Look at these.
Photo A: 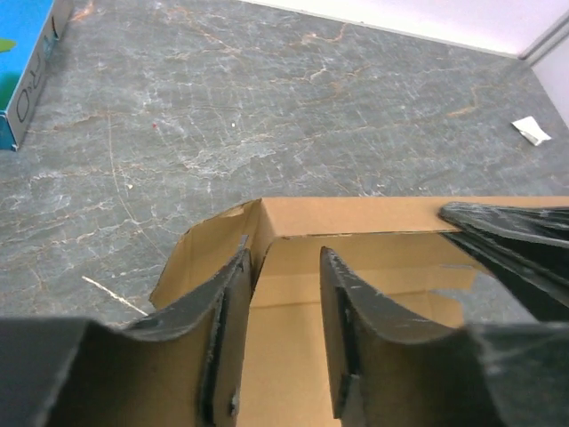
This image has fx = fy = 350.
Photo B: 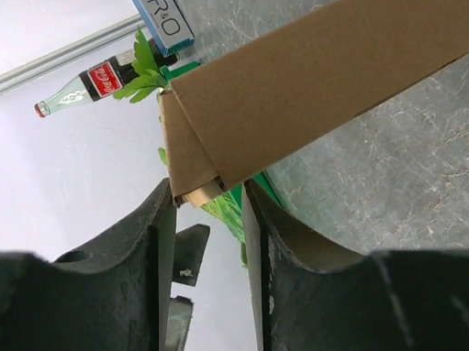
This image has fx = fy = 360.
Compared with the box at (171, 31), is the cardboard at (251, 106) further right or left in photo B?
right
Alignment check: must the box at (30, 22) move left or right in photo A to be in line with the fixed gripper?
right
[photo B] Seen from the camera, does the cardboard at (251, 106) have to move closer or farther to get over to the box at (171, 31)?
farther
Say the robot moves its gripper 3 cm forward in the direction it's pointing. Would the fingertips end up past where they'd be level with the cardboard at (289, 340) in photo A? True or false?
true
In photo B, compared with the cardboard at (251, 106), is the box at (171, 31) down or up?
up
